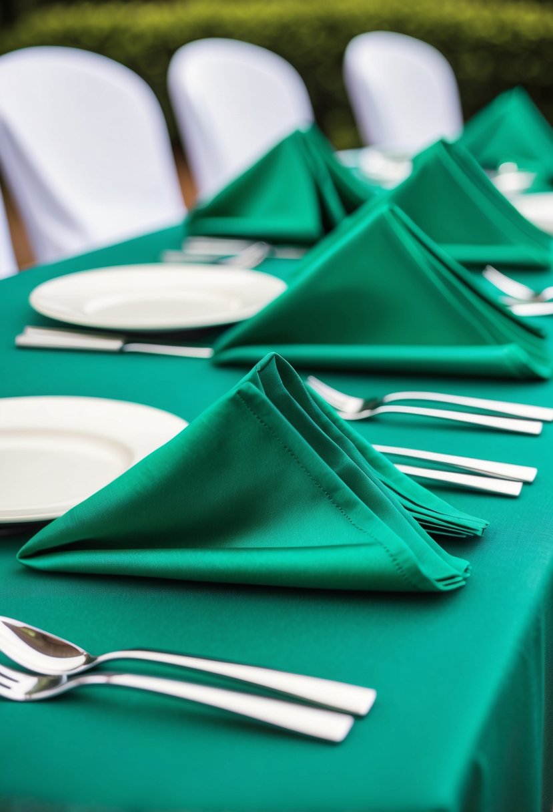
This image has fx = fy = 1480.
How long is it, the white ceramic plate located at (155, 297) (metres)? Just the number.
0.26
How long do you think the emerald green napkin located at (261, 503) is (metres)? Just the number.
0.30
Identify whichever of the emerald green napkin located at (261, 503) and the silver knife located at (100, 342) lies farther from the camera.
silver knife
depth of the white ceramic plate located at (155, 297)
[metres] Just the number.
1.53
